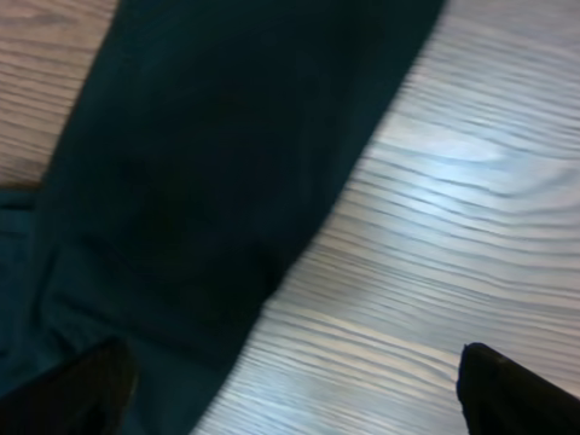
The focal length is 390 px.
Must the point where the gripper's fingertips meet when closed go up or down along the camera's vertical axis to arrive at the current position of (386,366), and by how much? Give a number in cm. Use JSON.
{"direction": "down", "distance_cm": 5.6}

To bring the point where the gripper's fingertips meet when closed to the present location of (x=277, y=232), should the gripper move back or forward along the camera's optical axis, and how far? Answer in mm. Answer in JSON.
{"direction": "forward", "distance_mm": 128}

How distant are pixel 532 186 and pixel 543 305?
2.70 inches

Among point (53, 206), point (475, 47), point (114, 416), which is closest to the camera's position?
point (114, 416)

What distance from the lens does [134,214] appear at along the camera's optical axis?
0.740 feet

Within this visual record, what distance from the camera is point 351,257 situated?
0.743 ft

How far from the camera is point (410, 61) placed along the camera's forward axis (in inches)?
8.16

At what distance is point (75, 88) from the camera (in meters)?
0.23

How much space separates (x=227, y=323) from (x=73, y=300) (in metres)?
0.09

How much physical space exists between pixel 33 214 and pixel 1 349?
8.8 centimetres

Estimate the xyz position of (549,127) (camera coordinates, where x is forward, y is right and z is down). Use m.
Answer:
(0.206, 0.139, -0.048)

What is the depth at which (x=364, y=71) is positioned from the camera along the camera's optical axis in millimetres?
208

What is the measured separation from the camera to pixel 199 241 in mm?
223

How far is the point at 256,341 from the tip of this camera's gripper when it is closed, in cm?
15.2

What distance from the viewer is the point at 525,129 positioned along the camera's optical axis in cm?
20.7

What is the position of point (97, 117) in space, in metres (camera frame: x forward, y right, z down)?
(0.225, -0.110, -0.057)

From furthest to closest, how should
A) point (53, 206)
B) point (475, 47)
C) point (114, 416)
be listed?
point (53, 206), point (475, 47), point (114, 416)

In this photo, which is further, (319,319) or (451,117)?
(319,319)

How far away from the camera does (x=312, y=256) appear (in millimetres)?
229

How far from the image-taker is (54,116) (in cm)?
23.2

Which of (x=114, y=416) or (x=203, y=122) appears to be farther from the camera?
(x=203, y=122)

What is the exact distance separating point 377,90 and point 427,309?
128mm

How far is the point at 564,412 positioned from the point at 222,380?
0.703 ft

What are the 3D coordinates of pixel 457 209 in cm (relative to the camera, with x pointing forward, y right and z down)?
(21.7, 9.3, -0.4)

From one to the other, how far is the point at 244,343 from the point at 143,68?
169 millimetres

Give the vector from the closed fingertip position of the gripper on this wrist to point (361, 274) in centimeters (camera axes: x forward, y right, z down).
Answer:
(13.2, 4.1, -0.1)
